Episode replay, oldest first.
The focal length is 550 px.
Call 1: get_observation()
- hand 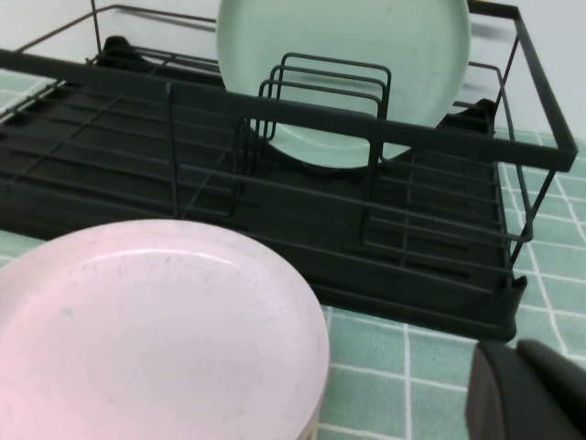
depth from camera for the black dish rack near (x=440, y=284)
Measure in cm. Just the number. 35.8
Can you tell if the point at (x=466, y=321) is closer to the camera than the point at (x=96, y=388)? no
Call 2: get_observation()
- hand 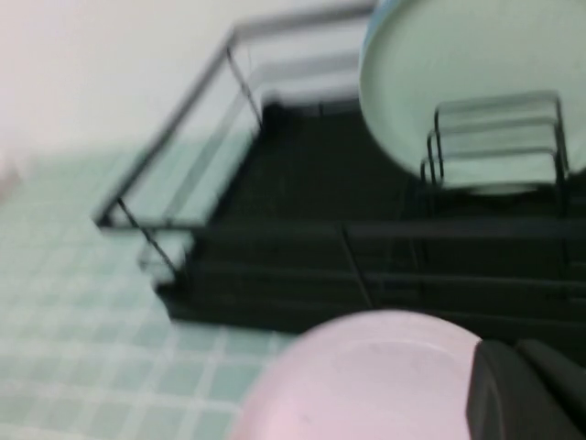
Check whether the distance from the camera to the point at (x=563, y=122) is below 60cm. yes
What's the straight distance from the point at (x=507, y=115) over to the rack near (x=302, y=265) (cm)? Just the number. 20.2
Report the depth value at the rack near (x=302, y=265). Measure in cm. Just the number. 46.9
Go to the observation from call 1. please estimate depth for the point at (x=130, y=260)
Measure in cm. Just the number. 33.4
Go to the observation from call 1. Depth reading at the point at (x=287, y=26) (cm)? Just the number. 44.4
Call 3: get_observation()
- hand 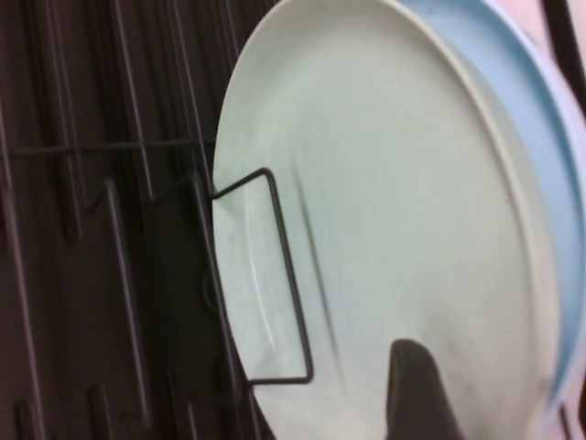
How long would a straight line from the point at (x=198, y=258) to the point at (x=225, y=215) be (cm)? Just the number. 4.7
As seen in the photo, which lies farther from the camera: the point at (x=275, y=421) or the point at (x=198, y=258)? point at (x=198, y=258)
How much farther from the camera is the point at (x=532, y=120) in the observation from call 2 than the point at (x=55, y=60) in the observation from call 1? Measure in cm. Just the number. 12.1
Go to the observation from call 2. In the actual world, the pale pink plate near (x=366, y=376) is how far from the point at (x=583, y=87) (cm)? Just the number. 25.9
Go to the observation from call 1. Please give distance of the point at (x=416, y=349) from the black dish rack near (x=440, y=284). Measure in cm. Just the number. 5.4
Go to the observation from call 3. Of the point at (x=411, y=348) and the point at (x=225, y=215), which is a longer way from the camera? point at (x=225, y=215)
